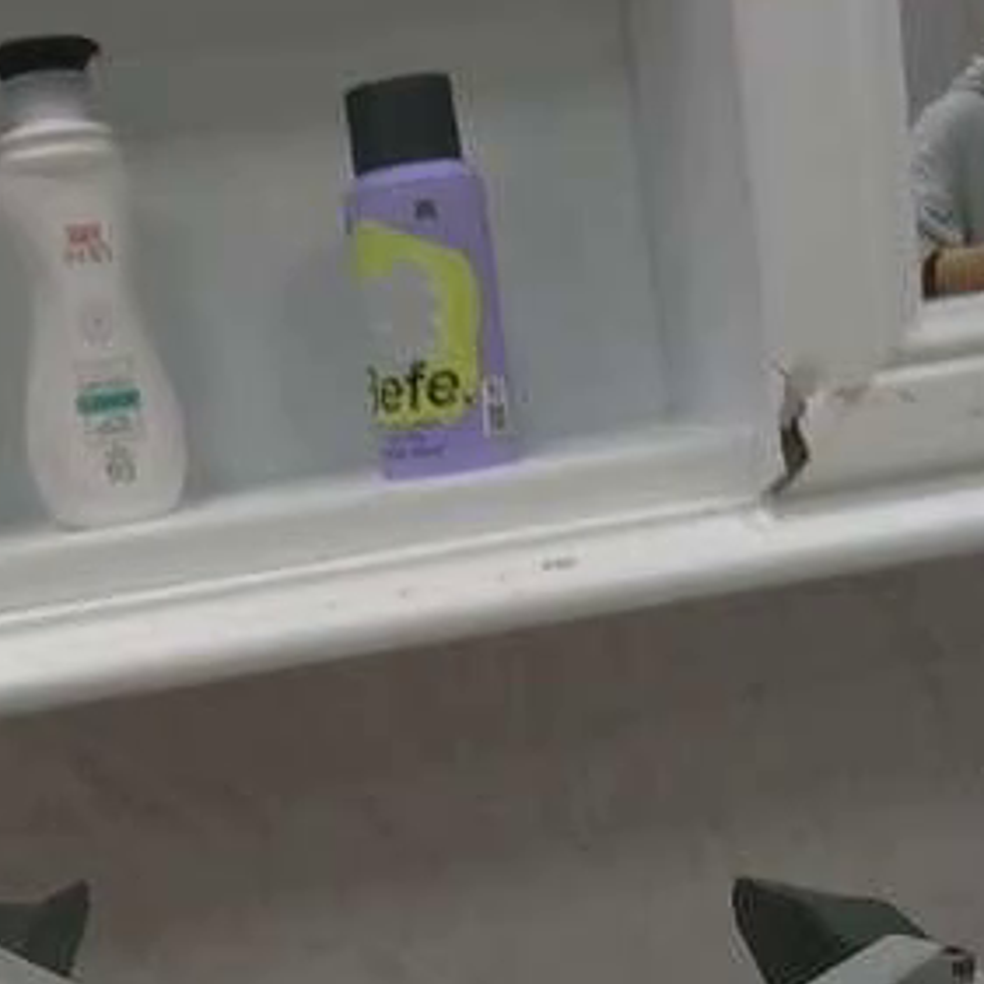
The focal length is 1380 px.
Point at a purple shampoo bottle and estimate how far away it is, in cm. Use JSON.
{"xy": [428, 278], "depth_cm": 41.8}
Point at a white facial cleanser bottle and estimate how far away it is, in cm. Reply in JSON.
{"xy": [78, 278], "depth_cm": 41.5}
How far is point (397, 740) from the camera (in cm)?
52.8
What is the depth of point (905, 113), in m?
0.39
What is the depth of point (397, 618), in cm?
39.0
